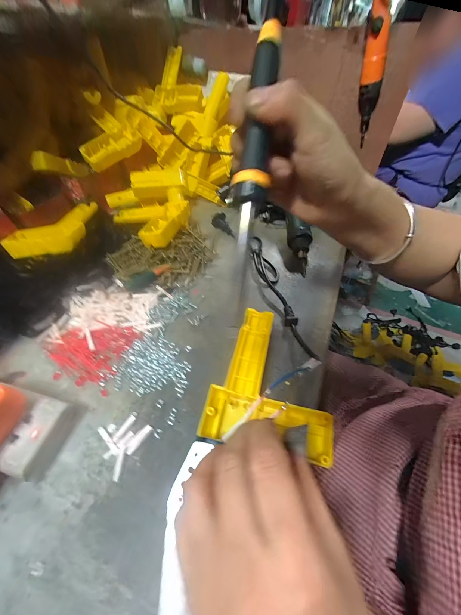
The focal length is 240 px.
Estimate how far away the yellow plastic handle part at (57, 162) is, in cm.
47.1
